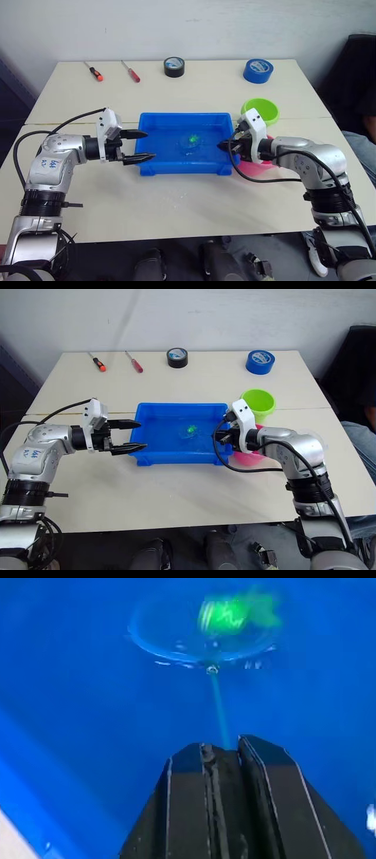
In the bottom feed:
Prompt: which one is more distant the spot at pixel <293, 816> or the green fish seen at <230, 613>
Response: The green fish seen at <230, 613>.

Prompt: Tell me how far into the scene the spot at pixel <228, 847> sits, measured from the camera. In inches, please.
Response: About 2.4 inches.

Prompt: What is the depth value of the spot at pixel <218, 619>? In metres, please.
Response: About 0.183 metres.

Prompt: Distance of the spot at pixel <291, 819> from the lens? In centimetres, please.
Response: About 6.2 centimetres.

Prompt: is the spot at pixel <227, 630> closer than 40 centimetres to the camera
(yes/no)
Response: Yes.

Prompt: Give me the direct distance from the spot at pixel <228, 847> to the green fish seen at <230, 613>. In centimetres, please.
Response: About 13.9 centimetres.

